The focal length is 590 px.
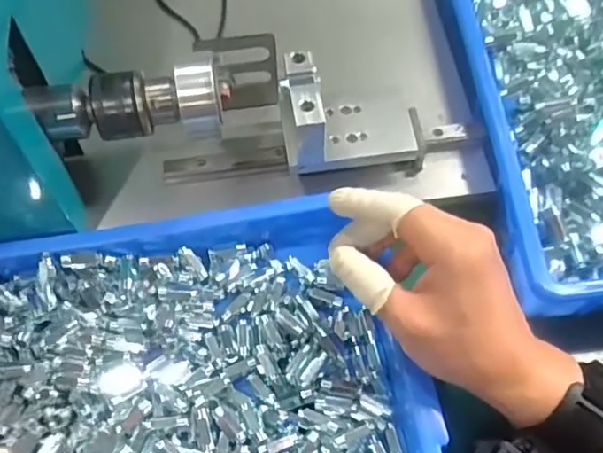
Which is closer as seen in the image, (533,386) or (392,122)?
(533,386)

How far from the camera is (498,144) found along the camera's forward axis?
431mm

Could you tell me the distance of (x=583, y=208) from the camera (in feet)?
1.432

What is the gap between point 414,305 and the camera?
32.8cm

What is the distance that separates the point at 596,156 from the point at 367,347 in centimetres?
20.4

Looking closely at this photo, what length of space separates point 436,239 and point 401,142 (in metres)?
0.125

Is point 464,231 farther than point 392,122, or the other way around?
point 392,122

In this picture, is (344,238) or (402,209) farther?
(344,238)

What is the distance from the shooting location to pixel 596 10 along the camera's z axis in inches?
18.59

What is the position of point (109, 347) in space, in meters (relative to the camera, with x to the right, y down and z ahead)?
(-0.134, 0.086, 0.396)

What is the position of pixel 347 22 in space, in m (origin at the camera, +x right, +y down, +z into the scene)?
(0.040, -0.173, 0.567)

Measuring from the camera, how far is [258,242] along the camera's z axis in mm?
448

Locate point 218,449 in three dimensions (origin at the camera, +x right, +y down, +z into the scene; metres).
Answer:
(-0.055, 0.146, 0.362)

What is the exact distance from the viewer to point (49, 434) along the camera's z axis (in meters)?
0.367

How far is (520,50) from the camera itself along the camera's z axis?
0.485 m

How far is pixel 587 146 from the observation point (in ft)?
1.422

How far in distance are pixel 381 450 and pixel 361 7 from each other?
39.3cm

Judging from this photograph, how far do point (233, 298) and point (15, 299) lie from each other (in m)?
0.154

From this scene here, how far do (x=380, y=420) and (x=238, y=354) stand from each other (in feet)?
0.352

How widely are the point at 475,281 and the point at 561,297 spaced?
8.5 cm

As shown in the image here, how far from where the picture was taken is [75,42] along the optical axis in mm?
532

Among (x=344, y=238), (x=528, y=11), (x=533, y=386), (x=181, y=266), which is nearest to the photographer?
(x=533, y=386)

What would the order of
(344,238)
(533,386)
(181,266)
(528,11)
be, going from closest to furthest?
(533,386) < (344,238) < (181,266) < (528,11)
